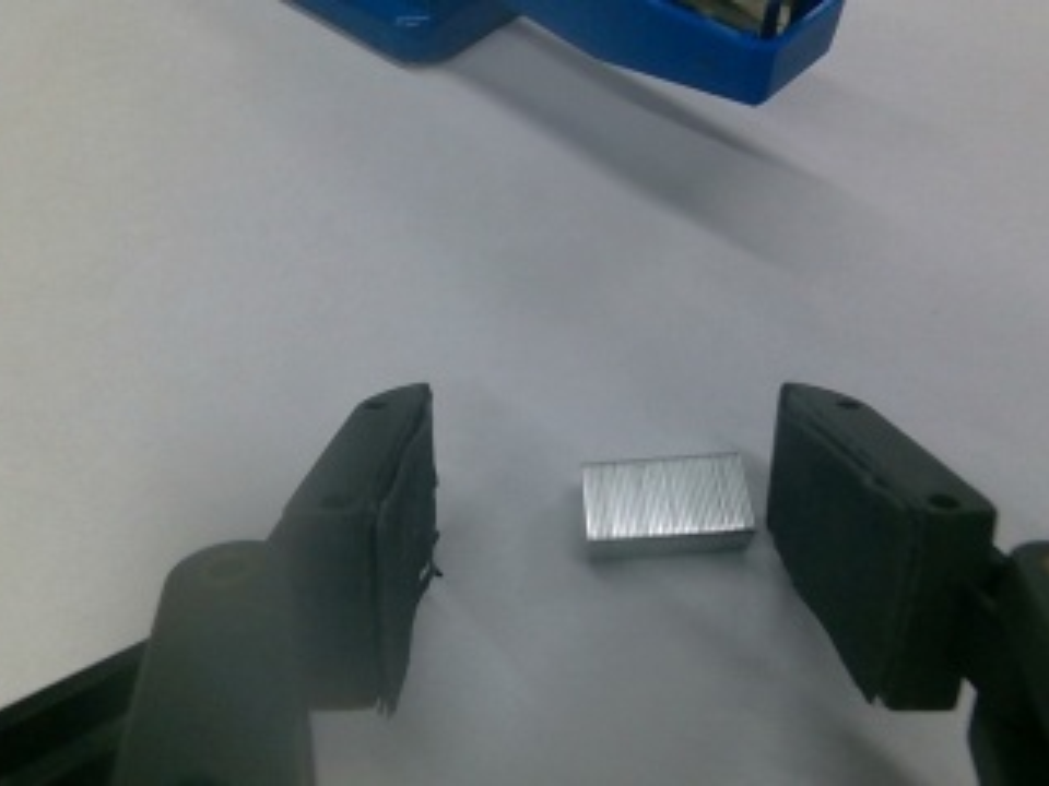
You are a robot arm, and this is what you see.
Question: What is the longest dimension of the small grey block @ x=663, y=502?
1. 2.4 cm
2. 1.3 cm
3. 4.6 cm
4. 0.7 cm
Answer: 1

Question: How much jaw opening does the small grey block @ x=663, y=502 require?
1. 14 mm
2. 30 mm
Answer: 1

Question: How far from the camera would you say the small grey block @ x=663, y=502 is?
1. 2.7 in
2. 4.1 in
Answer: 2

